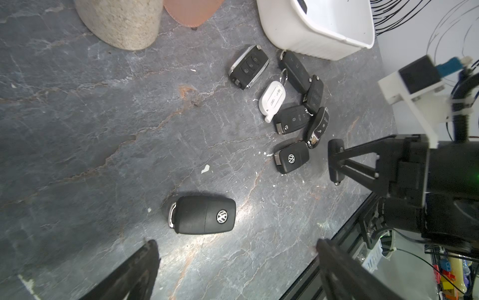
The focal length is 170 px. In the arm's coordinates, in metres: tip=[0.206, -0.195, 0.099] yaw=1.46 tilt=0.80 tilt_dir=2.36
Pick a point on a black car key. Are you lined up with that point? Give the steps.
Black car key: at (200, 215)
Going straight down, the gripper lands at: (194, 217)
Offset right in the image: about 0.006 m
Offset up in the image: about 0.002 m
Image right, in the arm's axes = (cos(yaw), sin(yaw)) = (cos(1.46), sin(1.46)) = (0.111, 0.994)
Image up, in the arm's axes = (-sin(yaw), cos(yaw)) = (-0.994, 0.111)
Move = offset right * image right + offset up * image up = 0.006 * (0.111, 0.994) + 0.002 * (-0.994, 0.111) = (-0.001, 0.006) m
New position = tip + move = (0.206, -0.195) + (-0.001, 0.006) = (0.205, -0.189) m
Distance to move = sqrt((-0.001)^2 + 0.006^2) = 0.006 m
Lined up (within 0.02 m)? 0.006 < 0.02, so yes
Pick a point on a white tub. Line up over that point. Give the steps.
White tub: at (328, 32)
Going straight down, the gripper lands at: (194, 217)
Offset right in the image: about 0.158 m
Offset up in the image: about 0.214 m
Image right, in the arm's axes = (cos(yaw), sin(yaw)) = (cos(1.46), sin(1.46)) = (0.111, 0.994)
Image up, in the arm's axes = (-sin(yaw), cos(yaw)) = (-0.994, 0.111)
Move = offset right * image right + offset up * image up = 0.158 * (0.111, 0.994) + 0.214 * (-0.994, 0.111) = (-0.195, 0.181) m
New position = tip + move = (0.206, -0.195) + (-0.195, 0.181) = (0.011, -0.014) m
Distance to move = sqrt((-0.195)^2 + 0.181^2) = 0.266 m
Lined up before the move (within 0.02 m)? 0.266 >= 0.02, so no
